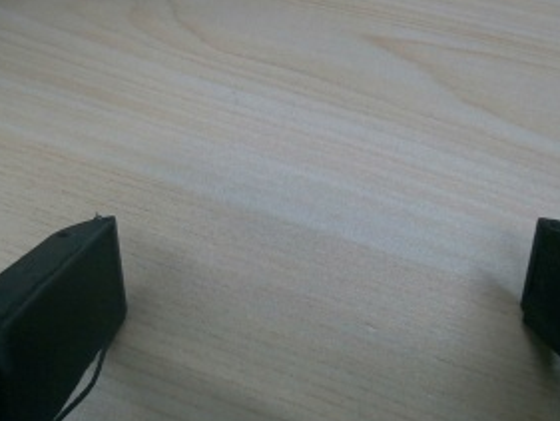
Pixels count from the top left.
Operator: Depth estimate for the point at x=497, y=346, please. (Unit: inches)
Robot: 3.7 in.
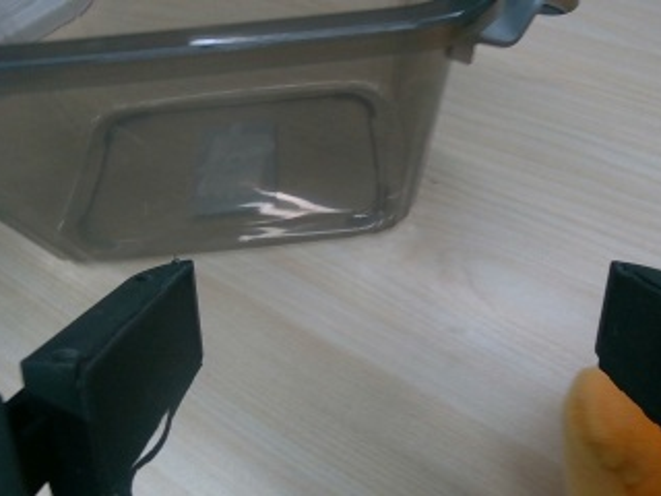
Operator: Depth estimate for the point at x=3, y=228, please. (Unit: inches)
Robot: 10.4 in.
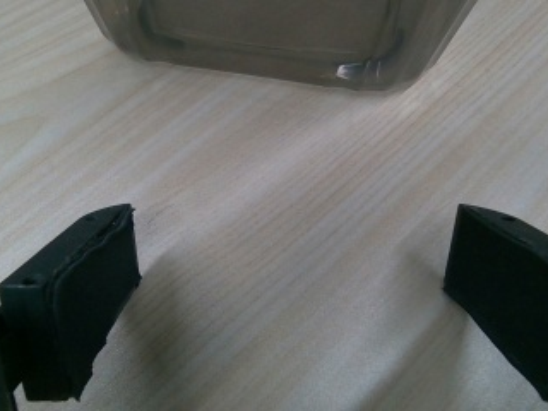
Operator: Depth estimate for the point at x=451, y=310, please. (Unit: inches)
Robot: 4.0 in.
